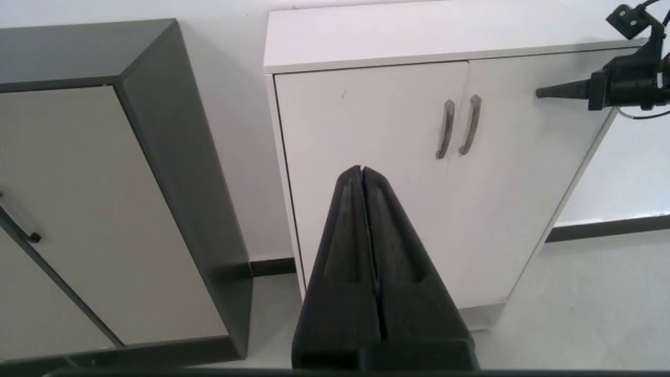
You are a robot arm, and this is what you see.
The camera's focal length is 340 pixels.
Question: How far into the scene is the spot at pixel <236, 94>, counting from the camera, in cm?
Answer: 72.3

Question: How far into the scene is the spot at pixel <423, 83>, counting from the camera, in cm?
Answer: 45.1

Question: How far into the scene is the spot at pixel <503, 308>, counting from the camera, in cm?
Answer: 85.6

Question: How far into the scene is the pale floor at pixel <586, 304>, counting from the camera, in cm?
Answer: 99.5

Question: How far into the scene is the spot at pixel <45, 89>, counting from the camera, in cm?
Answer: 41.4

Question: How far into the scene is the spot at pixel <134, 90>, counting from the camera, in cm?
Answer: 44.7

